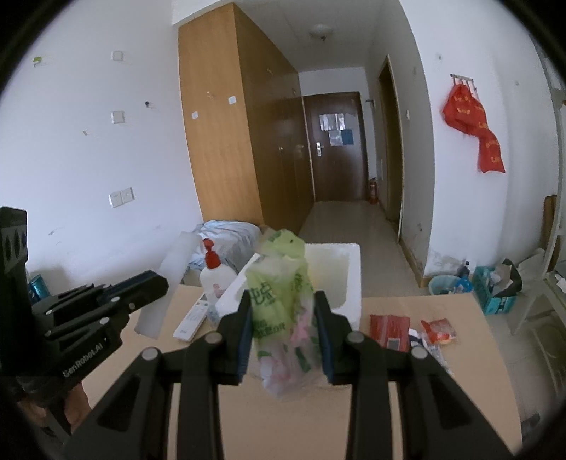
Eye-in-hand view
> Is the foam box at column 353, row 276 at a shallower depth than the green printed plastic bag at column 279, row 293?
No.
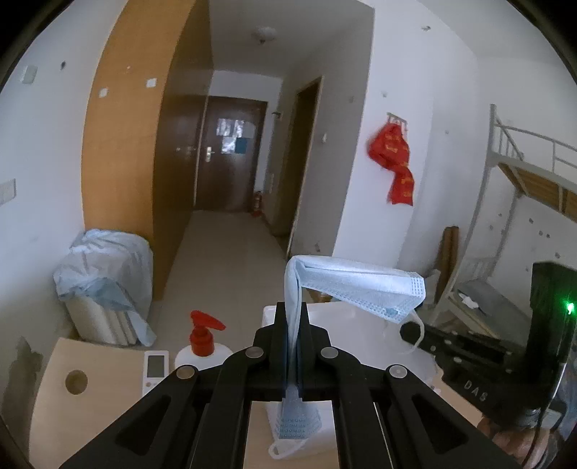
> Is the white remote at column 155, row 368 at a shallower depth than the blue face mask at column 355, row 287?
No.
